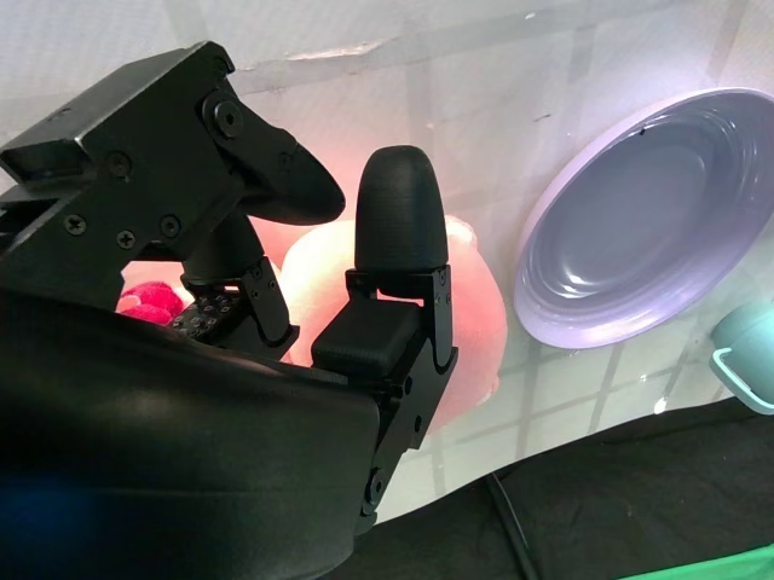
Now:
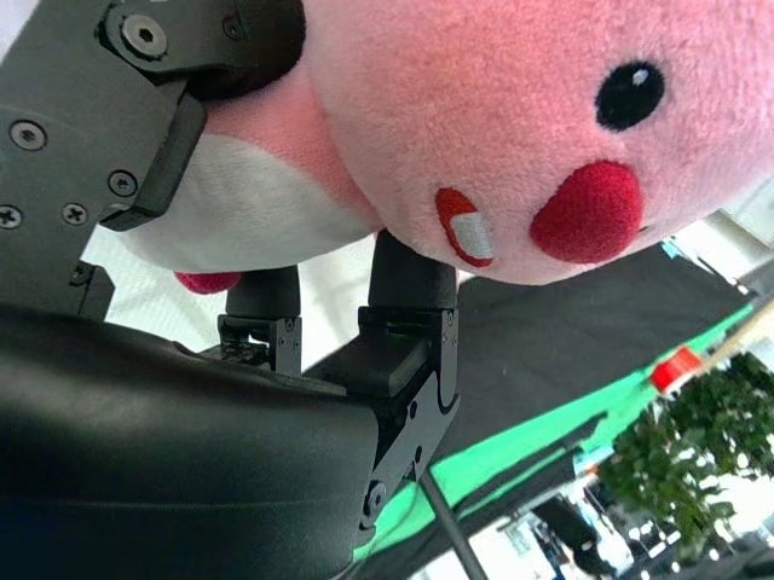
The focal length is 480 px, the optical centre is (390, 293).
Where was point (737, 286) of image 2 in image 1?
out of view
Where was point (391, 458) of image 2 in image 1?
on the gripper
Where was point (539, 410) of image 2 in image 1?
[666, 562]
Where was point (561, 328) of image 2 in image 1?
[689, 478]
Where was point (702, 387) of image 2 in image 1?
out of view
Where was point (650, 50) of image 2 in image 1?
out of view
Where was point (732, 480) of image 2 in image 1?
out of view
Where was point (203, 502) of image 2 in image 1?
on the gripper
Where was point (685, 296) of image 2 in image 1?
out of view
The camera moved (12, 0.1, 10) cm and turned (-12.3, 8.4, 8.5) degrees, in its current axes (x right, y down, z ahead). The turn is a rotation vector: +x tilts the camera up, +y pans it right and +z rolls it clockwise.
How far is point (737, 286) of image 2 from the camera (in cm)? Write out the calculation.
Same point in image 1: out of view, so can't triangulate
Depth: about 84.9 cm
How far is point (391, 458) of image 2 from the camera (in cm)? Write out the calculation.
Same point in image 1: it moves with the camera, so can't triangulate
Depth: about 10.4 cm
